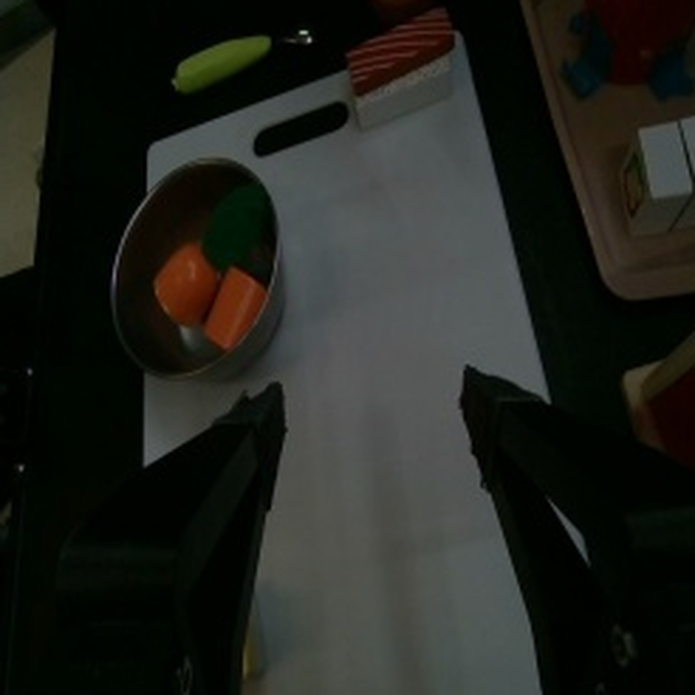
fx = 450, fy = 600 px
What is the Euclidean distance between the cutting board at pixel (382, 295) and the pot at pixel (151, 264)?
Answer: roughly 16.3 cm
What is the Euclidean distance between the point at (425, 394) and the green roll at pixel (233, 221)?
Answer: roughly 15.0 cm
What is the Euclidean distance between the point at (292, 529) and the point at (416, 552)?
Answer: roughly 7.5 cm
What is the Euclidean distance between the point at (137, 614) and the point at (329, 526)?
Answer: roughly 20.4 cm
What is the Euclidean distance between the point at (221, 323) and the point at (628, 312)?
Answer: roughly 25.1 cm
Can you tell how far the green roll at pixel (233, 221) is from the camera?
Answer: roughly 29.3 cm
